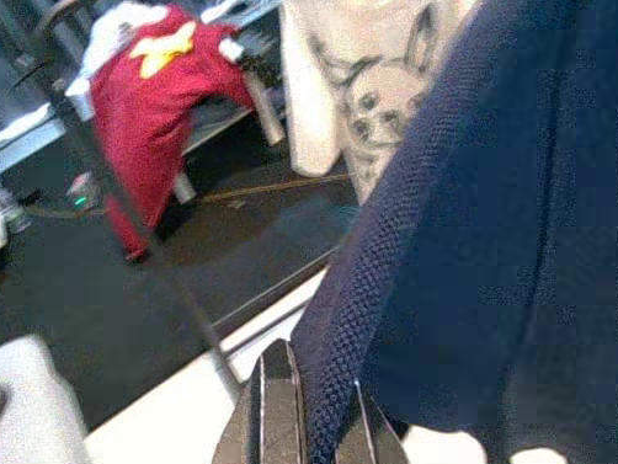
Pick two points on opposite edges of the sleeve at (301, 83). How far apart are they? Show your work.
Actual size: about 7.1 cm
Opposite edges: (284, 85), (325, 82)
Size in the image = sqrt((325 - 284)^2 + (85 - 82)^2) = 41 px
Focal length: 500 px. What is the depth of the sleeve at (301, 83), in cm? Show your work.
Distance from the camera = focal length * actual size / size in the image = 500 * 7.1 / 41 = 86.6 cm
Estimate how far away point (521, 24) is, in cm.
10.0
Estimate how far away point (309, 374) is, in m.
0.084
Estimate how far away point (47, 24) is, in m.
0.613
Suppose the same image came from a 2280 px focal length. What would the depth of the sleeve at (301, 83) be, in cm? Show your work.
Distance from the camera = focal length * actual size / size in the image = 2280 * 7.1 / 41 = 394.8 cm
